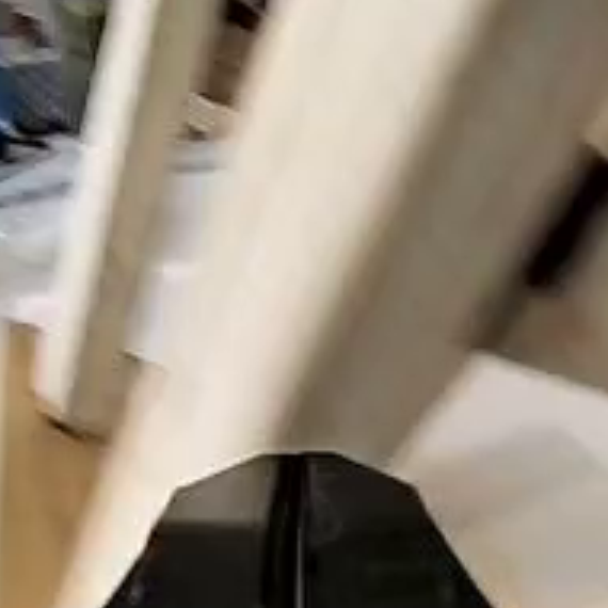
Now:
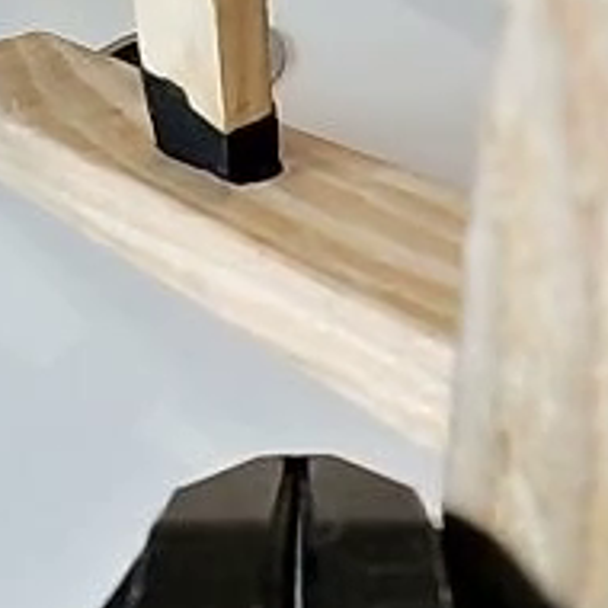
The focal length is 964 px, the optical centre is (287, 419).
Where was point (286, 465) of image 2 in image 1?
on the gripper
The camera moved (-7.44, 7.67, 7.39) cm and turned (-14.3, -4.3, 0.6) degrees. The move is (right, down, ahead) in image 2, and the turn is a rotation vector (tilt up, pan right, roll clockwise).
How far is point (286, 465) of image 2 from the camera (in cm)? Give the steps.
In image 1: it moves with the camera, so can't triangulate
Depth ≈ 9.2 cm
